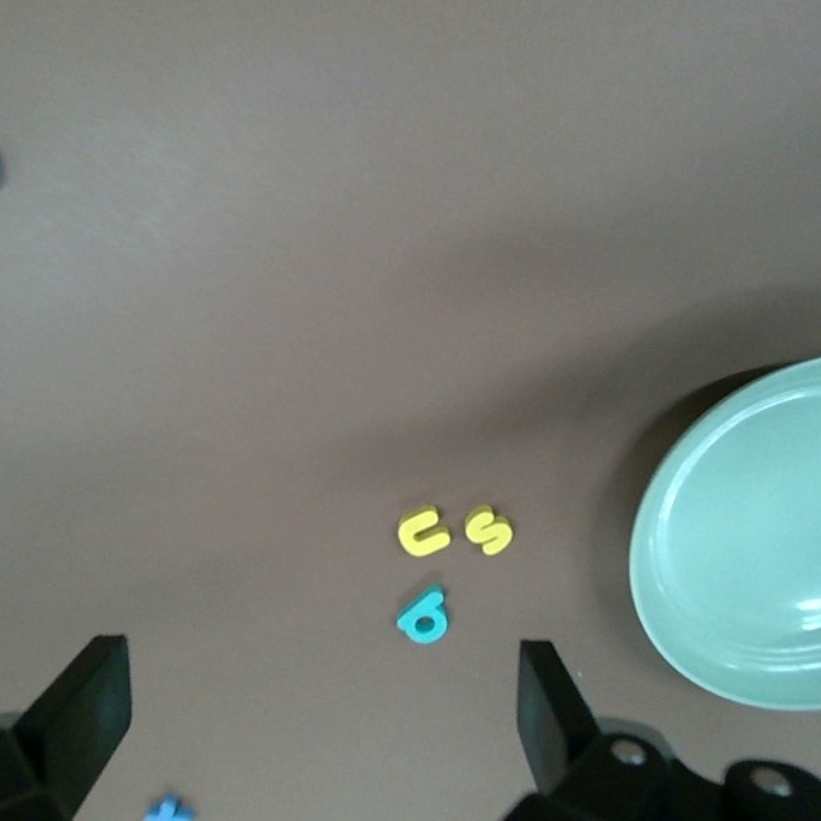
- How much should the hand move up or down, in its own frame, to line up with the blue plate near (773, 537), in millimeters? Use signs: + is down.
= 27
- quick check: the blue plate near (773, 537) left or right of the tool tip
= right
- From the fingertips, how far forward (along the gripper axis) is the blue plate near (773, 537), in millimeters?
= 179
